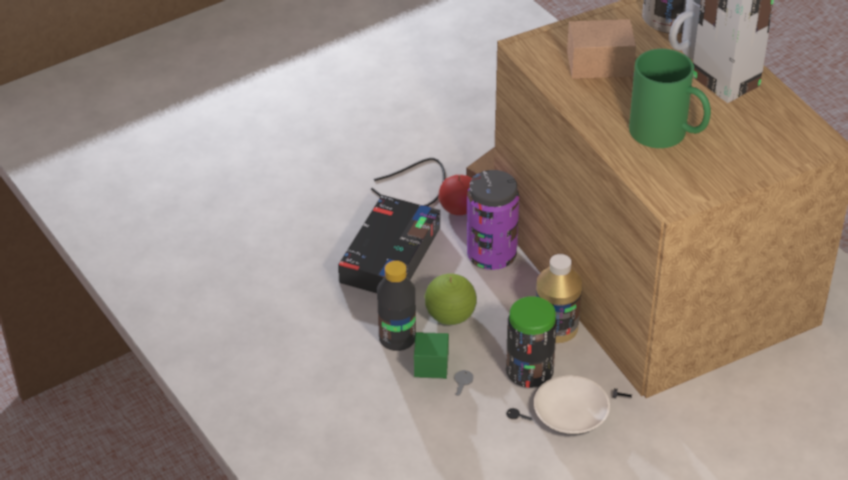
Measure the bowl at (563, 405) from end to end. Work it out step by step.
True span ≈ 10.5 cm
Edges: (534, 405), (609, 405)
Apparent span = 609 - 534 = 75 px
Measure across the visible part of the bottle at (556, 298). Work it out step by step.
True span ≈ 5.4 cm
Edges: (543, 298), (580, 298)
Apparent span = 580 - 543 = 37 px
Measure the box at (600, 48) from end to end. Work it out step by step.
True span ≈ 9.5 cm
Edges: (567, 50), (635, 47)
Apparent span = √((635 - 567)² + (50 - 47)²) = 68 px
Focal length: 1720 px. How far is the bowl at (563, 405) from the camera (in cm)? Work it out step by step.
Depth = focal length · true span / apparent span = 1720 · 10.5 / 75 = 240.8 cm
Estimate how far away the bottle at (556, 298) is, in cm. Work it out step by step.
Depth = focal length · true span / apparent span = 1720 · 5.4 / 37 = 251.0 cm
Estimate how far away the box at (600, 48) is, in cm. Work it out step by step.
Depth = focal length · true span / apparent span = 1720 · 9.5 / 68 = 240.3 cm
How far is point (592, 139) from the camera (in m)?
2.343
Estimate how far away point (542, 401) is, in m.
2.430
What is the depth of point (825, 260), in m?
2.447
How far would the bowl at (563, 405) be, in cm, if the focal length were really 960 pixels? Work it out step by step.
Depth = focal length · true span / apparent span = 960 · 10.5 / 75 = 134.4 cm
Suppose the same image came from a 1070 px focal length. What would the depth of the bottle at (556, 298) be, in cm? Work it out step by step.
Depth = focal length · true span / apparent span = 1070 · 5.4 / 37 = 156.2 cm
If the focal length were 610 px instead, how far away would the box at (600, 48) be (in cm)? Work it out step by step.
Depth = focal length · true span / apparent span = 610 · 9.5 / 68 = 85.2 cm
